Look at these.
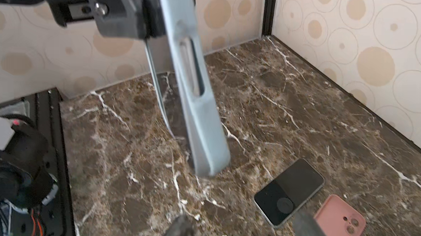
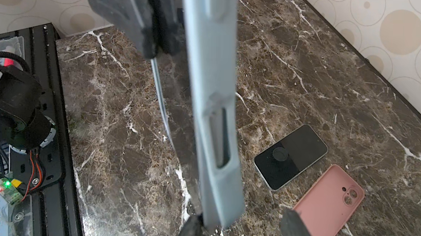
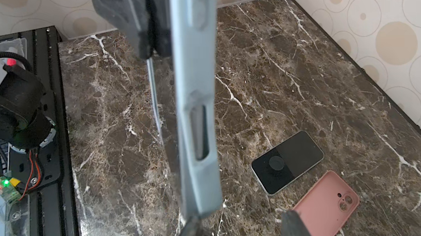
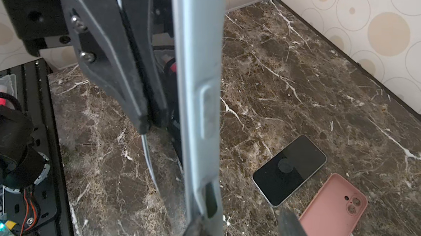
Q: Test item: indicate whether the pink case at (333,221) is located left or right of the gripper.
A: right
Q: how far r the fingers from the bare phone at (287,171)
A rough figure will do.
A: 39 cm away.
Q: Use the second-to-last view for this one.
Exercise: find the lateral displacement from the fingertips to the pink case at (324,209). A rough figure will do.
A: Looks like 15 cm to the right.
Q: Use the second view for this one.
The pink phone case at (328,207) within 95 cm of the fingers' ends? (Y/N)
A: Y
